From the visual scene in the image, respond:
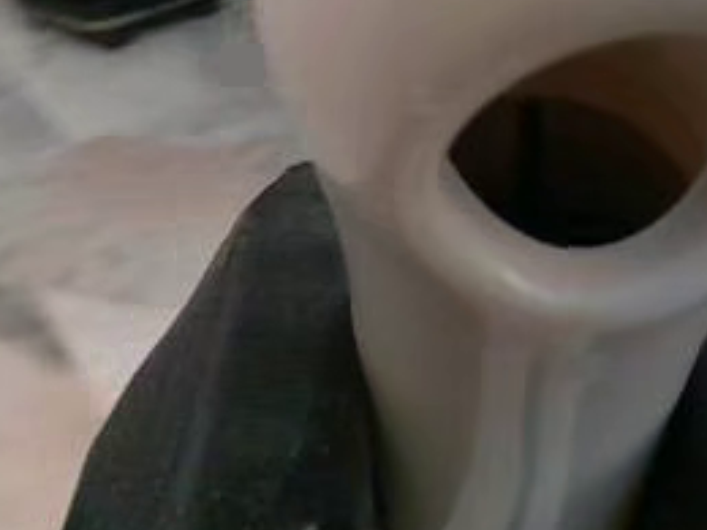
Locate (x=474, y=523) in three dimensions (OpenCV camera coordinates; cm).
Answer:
(0.8, 1.6, 7.3)

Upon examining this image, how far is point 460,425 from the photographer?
65 mm

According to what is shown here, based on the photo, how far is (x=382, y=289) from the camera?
0.199ft

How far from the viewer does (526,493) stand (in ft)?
0.23

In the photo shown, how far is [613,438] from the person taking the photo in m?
0.07

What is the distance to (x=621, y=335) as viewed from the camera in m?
0.06

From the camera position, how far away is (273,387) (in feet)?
0.21

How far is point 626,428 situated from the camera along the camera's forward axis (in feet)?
0.22

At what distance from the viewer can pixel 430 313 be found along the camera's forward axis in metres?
0.06

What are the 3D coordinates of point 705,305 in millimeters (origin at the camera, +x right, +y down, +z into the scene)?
(19, 2, 60)

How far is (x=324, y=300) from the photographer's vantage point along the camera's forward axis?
70 millimetres

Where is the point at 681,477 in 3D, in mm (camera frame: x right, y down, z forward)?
(20, 13, 69)
